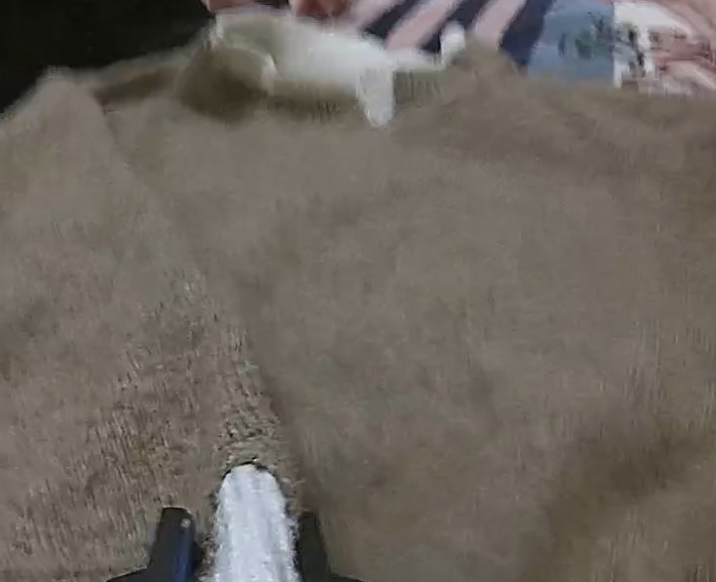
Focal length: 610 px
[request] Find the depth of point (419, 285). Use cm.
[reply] 24.0
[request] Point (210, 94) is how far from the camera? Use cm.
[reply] 36.8
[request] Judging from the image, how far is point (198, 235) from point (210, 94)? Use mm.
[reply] 146
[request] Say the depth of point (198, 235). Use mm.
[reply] 266
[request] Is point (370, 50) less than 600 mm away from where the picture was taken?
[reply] Yes
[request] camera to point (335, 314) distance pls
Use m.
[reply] 0.229
